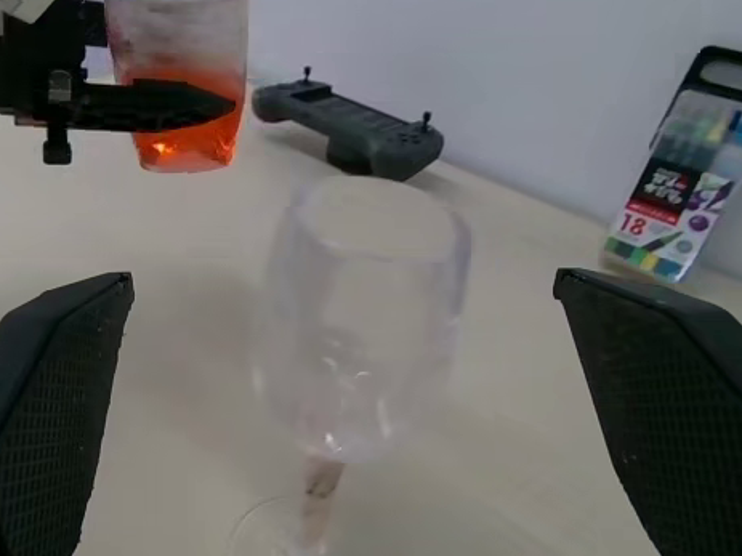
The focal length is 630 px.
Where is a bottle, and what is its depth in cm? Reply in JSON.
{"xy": [178, 15], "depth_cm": 27.4}
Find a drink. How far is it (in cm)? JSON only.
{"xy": [185, 136], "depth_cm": 31.5}
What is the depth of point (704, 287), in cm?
53.1
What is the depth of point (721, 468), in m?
0.066
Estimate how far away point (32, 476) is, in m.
0.066
